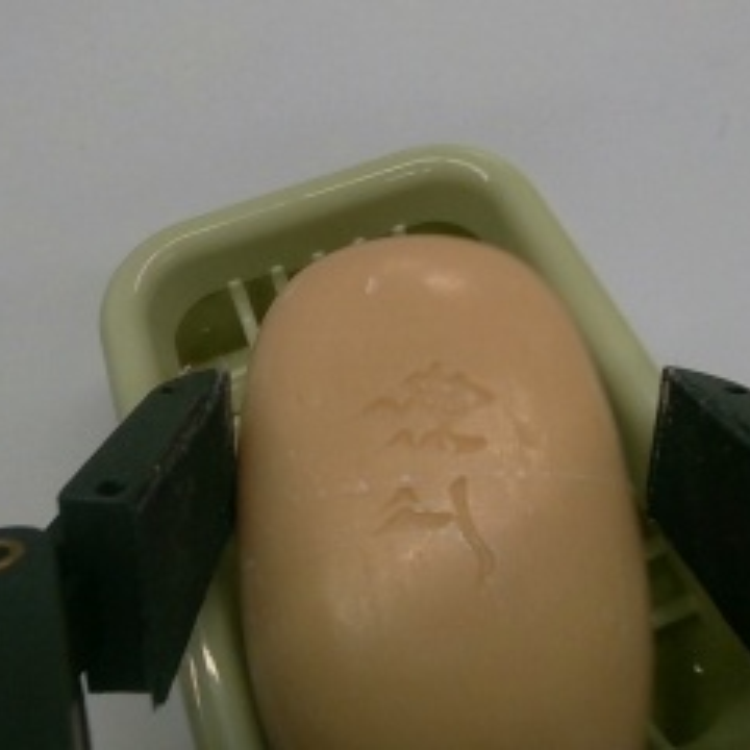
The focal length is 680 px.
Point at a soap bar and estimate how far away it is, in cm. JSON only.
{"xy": [448, 632], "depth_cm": 7.0}
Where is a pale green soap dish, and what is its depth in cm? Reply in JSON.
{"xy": [195, 285], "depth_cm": 13.0}
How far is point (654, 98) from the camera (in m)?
0.183
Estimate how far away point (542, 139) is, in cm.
17.8
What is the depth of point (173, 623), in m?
0.072
